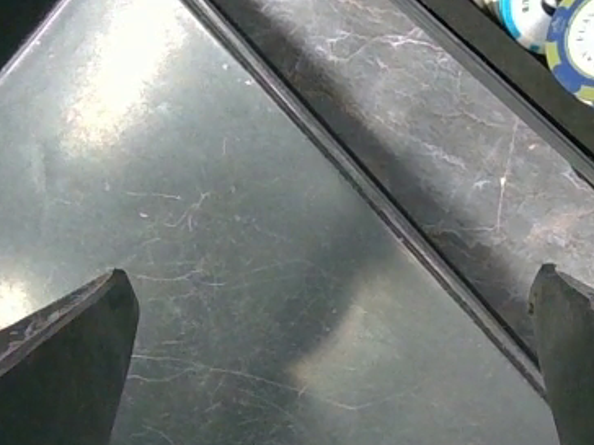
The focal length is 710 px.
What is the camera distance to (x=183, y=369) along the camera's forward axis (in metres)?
0.329

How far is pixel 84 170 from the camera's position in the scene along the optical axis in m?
0.312

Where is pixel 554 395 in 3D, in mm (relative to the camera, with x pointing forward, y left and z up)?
(133, -49, -33)

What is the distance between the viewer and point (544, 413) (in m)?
0.290

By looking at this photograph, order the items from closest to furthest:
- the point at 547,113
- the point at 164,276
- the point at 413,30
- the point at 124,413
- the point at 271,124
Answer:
the point at 547,113 → the point at 413,30 → the point at 271,124 → the point at 164,276 → the point at 124,413

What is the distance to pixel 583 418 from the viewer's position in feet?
0.384

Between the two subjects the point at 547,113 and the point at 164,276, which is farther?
the point at 164,276

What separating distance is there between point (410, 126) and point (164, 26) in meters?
0.106

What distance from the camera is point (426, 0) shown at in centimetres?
20.9

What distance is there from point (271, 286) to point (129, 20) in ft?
0.407

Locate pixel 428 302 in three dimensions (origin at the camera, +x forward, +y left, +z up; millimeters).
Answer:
(289, -55, -33)

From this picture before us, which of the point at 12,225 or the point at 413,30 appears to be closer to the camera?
the point at 413,30

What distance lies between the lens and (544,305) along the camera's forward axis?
0.139m

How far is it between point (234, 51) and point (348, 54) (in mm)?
46

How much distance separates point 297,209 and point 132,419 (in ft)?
0.452

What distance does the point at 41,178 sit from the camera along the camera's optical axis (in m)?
0.318

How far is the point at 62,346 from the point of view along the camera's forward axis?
0.368 ft

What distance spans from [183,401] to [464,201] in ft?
0.530

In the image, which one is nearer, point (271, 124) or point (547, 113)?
point (547, 113)

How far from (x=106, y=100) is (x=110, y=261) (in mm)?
72

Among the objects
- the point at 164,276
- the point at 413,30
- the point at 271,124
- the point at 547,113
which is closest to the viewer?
the point at 547,113

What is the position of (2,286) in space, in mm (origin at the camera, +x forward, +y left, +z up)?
(341, 138, -30)

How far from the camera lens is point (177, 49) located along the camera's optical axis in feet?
0.935
